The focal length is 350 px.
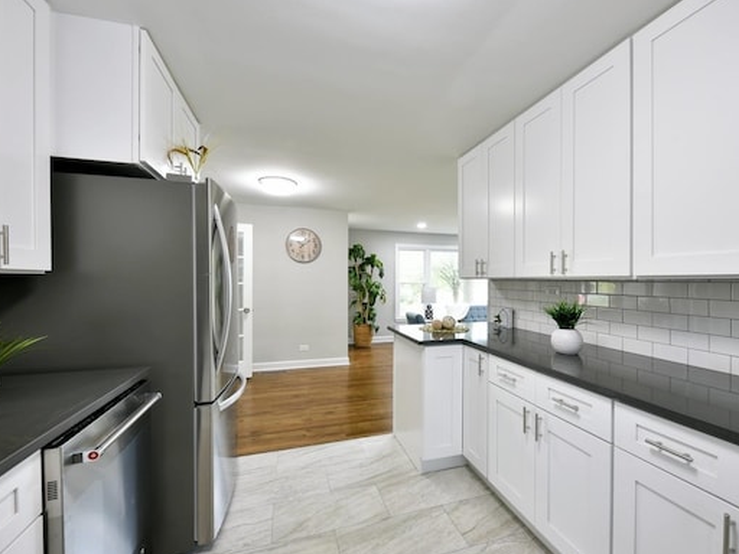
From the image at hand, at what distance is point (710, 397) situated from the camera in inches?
44.3

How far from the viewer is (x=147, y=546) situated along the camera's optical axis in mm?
1670

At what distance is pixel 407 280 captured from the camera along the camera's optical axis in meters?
7.87

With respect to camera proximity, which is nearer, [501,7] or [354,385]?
[501,7]

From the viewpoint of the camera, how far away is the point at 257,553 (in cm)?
176

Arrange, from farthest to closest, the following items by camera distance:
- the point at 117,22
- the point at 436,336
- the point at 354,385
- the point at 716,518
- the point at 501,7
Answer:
the point at 354,385 > the point at 436,336 > the point at 117,22 > the point at 501,7 > the point at 716,518

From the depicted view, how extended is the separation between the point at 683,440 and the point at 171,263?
2089mm

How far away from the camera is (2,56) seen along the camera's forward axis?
1.28 metres

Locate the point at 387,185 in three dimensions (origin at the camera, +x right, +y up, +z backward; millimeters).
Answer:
(233, 1072, -4088)

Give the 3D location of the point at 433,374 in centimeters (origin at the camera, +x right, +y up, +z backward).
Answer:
(45, -67, -234)

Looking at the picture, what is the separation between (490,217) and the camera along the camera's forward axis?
254 cm

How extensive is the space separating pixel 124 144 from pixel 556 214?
2.16 meters

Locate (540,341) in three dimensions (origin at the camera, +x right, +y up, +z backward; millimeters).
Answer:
(1163, -435, -2261)

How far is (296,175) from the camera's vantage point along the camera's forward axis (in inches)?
147

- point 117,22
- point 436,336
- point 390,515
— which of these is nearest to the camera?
point 117,22

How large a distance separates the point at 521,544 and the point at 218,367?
5.83ft

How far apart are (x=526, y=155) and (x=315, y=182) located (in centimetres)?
246

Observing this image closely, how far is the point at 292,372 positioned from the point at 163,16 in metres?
4.38

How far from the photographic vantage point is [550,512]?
154 cm

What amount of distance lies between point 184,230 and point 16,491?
1074 mm

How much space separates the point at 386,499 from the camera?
2.12 meters

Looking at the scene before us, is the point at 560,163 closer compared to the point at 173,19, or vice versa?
the point at 173,19

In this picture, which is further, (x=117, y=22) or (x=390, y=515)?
(x=390, y=515)
